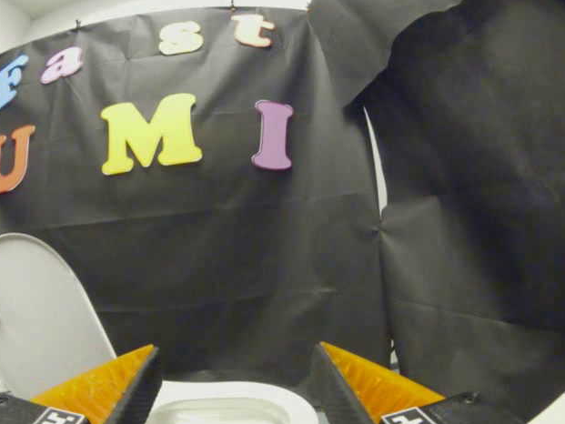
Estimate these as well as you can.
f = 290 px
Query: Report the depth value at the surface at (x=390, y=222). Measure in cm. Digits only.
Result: 99.3
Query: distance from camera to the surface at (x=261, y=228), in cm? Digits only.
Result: 108.9
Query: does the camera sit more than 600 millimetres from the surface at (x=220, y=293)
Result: yes
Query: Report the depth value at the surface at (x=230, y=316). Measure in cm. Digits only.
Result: 107.2
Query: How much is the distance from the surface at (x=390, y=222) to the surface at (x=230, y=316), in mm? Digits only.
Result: 730
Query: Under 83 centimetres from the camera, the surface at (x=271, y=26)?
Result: no
